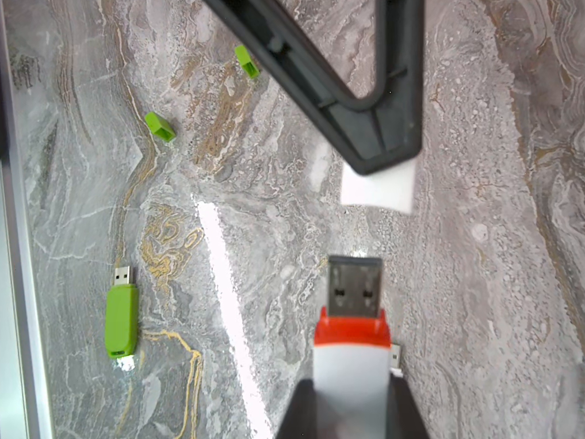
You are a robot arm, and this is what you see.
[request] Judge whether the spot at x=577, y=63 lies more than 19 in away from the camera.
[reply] no
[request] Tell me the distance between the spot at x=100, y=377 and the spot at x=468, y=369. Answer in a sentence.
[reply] distance from the spot at x=100, y=377 to the spot at x=468, y=369 is roughly 9.6 in
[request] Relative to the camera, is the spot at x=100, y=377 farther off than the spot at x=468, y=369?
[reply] yes
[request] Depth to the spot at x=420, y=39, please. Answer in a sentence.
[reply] The camera sees the spot at x=420, y=39 at a depth of 2.7 in.
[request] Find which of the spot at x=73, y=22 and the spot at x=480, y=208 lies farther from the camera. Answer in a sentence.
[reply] Ranking the spot at x=73, y=22 and the spot at x=480, y=208 by depth, the farther comes out as the spot at x=73, y=22.
